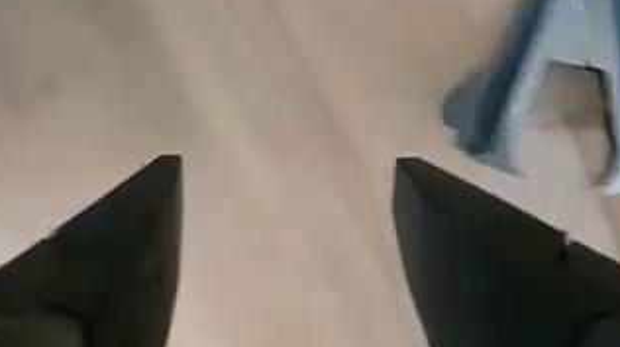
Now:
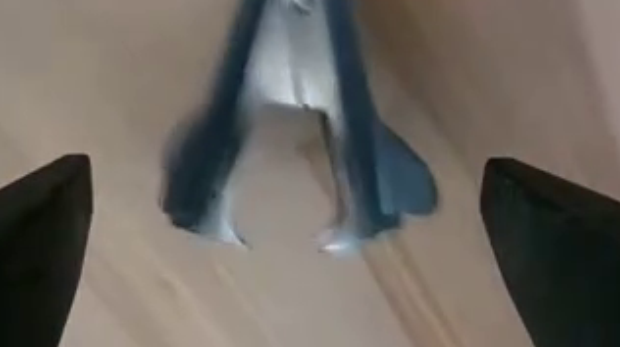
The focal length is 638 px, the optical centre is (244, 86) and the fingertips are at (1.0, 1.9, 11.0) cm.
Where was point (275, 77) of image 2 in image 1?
[562, 41]
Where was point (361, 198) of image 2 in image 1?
out of view
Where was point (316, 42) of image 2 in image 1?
[602, 12]
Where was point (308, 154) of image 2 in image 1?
[583, 104]
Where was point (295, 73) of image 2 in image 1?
[580, 38]
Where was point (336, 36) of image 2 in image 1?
out of view
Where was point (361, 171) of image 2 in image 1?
out of view
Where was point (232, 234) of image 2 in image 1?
[511, 166]
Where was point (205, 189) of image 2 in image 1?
[491, 129]
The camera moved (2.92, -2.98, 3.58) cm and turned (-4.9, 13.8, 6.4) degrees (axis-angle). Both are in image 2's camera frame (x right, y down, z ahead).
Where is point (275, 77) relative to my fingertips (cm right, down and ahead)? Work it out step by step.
Match in image 1: (562, 41)
Lens distortion: small
Without the rotation = (562, 41) rotated by (4.9, -13.8, -6.4) degrees = (381, -33)
Shift in y = -33 − 77 = -110 px
Pixels from centre = -33 − 86 = -119 px
Depth = (focal length × move down − pixels from centre × move ahead) ÷ shift = (638 × (-2.98) − (-119) × 3.58) ÷ (-110) = (-1901.24 − (-426.02)) ÷ (-110) = -1475.22 ÷ (-110) = 13.4 cm
Right of the camera = (x − centre x) × depth ÷ focal length = (275 − 244) × 13.4 ÷ 638 = 0.7 cm
Down from the camera = (y − centre y) × depth ÷ focal length = (77 − 86) × 13.4 ÷ 638 = -0.2 cm
Offset = (right, down, depth) − fingertips = (0.7, -0.2, 13.4) − (1.0, 1.9, 11.0) = (-0.3, -2.1, 2.4) cm
Between the fingers? no
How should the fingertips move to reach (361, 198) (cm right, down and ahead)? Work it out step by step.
Match in image 1: out of view, so can't triangulate
Depth by eye ≈ 13.4 cm
Right of the camera = (x − centre x) × depth ÷ focal length = (361 − 244) × 13.4 ÷ 638 = 2.5 cm
Down from the camera = (y − centre y) × depth ÷ focal length = (198 − 86) × 13.4 ÷ 638 = 2.4 cm
Offset = (right, down, depth) − fingertips = (2.5, 2.4, 13.4) − (1.0, 1.9, 11.0) = (1.5, 0.5, 2.4) cm
Between the fingers? no
